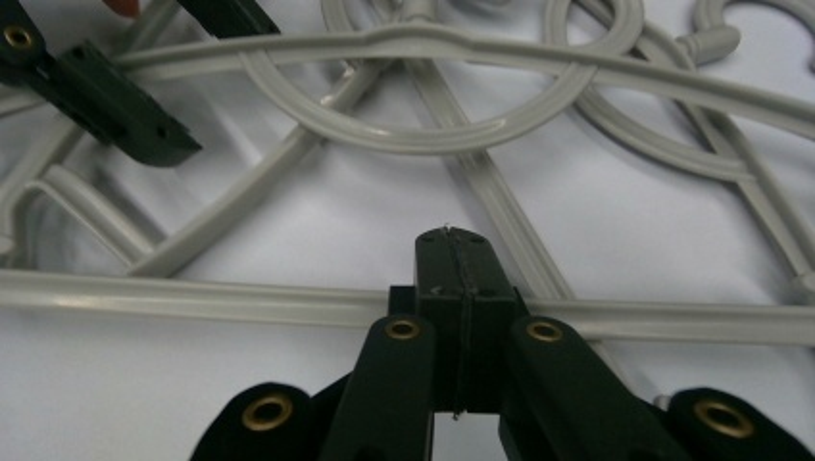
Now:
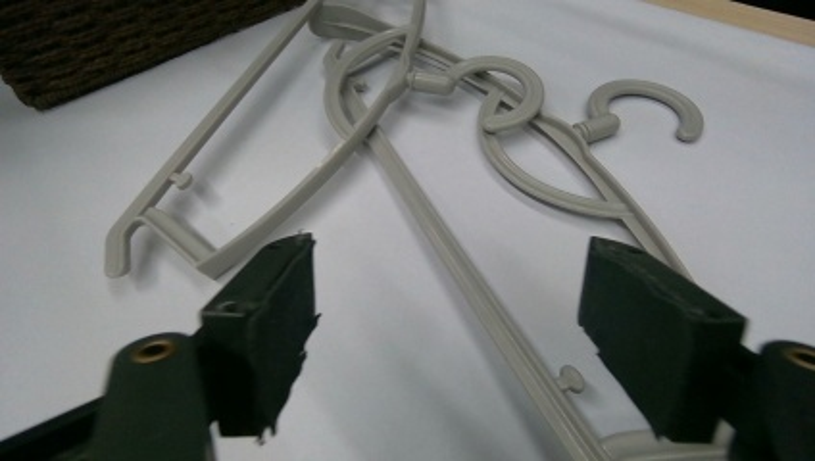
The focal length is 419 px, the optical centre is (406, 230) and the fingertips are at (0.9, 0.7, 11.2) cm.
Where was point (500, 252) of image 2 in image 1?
[573, 217]
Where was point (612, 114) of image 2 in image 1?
[729, 26]
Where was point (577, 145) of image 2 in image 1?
[681, 67]
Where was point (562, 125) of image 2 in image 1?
[661, 38]
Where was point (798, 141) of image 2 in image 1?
out of view
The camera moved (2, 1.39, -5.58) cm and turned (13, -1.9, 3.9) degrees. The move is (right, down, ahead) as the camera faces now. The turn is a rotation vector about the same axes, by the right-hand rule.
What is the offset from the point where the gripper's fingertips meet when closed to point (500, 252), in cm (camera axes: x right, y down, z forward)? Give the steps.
Same point in image 1: (573, 217)
Lens distortion: small
Corrected for the turn = (573, 217) rotated by (-13, 1.9, -3.9) degrees = (594, 301)
Parallax in x = 594 - 500 = 94 px
Pixels from centre = 594 - 406 = 188 px
Depth = (focal length × move right - pixels from centre × move ahead) / parallax = (419 × 2 - 188 × (-5.58)) / 94 = (838 - (-1049.04)) / 94 = 1887.04 / 94 = 20.1 cm
Right of the camera = (x - centre x) × depth / focal length = (500 - 406) × 20.1 / 419 = 4.5 cm
Down from the camera = (y - centre y) × depth / focal length = (252 - 230) × 20.1 / 419 = 1.1 cm
Offset = (right, down, depth) - fingertips = (4.5, 1.1, 20.1) - (0.9, 0.7, 11.2) = (3.6, 0.4, 8.9) cm
If I closed now, would that point be between the fingertips? no
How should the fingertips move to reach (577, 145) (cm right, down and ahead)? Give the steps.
Same point in image 1: (681, 67)
Lens distortion: small
Corrected for the turn = (681, 67) rotated by (-13, 1.9, -3.9) degrees = (675, 149)
Parallax in x = 675 - 577 = 98 px
Pixels from centre = 675 - 406 = 269 px
Depth = (focal length × move right - pixels from centre × move ahead) / parallax = (419 × 2 - 269 × (-5.58)) / 98 = (838 - (-1501.02)) / 98 = 2339.02 / 98 = 23.9 cm
Right of the camera = (x - centre x) × depth / focal length = (577 - 406) × 23.9 / 419 = 9.8 cm
Down from the camera = (y - centre y) × depth / focal length = (145 - 230) × 23.9 / 419 = -4.8 cm
Offset = (right, down, depth) - fingertips = (9.8, -4.8, 23.9) - (0.9, 0.7, 11.2) = (8.9, -5.5, 12.7) cm
If I closed now, would that point be between the fingertips? no
